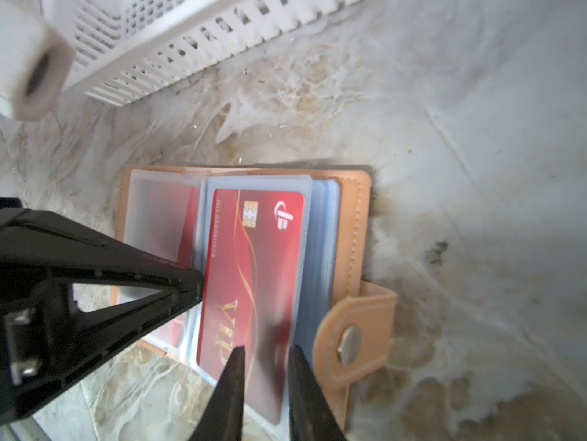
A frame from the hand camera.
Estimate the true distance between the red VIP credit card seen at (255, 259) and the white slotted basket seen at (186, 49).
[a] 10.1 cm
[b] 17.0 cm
a

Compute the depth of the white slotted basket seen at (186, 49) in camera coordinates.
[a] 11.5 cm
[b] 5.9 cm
a

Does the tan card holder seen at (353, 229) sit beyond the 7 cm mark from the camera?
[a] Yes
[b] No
a

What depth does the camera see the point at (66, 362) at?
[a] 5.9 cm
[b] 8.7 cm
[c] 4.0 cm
b

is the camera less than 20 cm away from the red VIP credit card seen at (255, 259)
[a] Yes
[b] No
a

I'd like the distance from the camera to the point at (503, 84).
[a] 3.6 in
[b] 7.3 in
a

